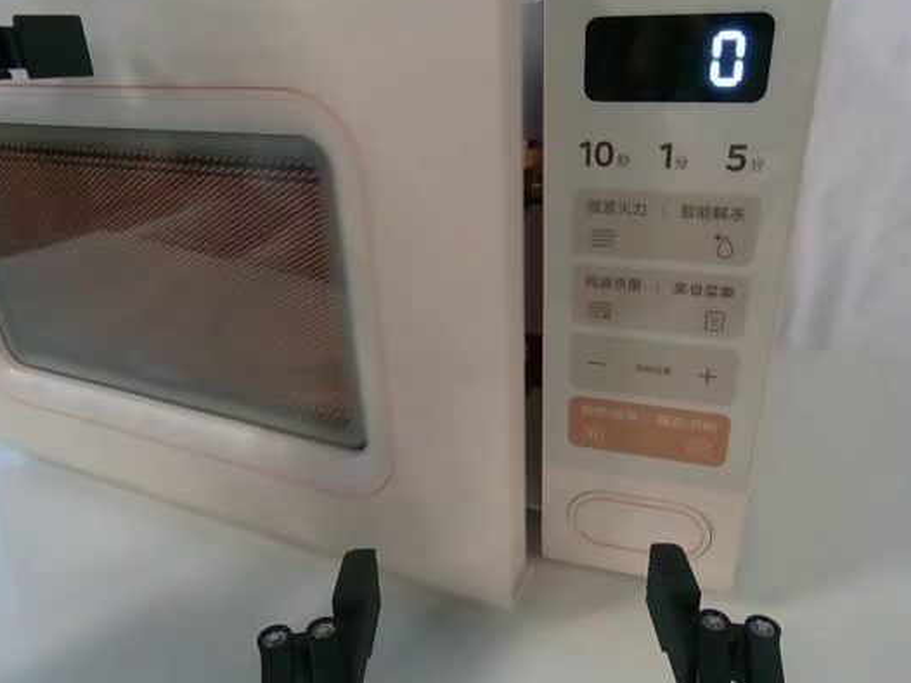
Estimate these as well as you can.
**How long is the cream oval button at (610, 519) please? Tell me briefly.**
It measures roughly 5.7cm.

**Okay, and how long is the display at (710, 58)? Tell me briefly.**
Around 5.2cm long.

**What's the grasp width for the display at (710, 58)? Tell me briefly.**
It's about 2.3cm across.

**For this photo, is the display at (710, 58) or the cream oval button at (610, 519) closer to the camera? Tell me briefly.**
The nearer one is the display.

**Estimate the distance that separates the cream oval button at (610, 519) and the display at (710, 58). Tell me briefly.**
It's about 17.7cm.

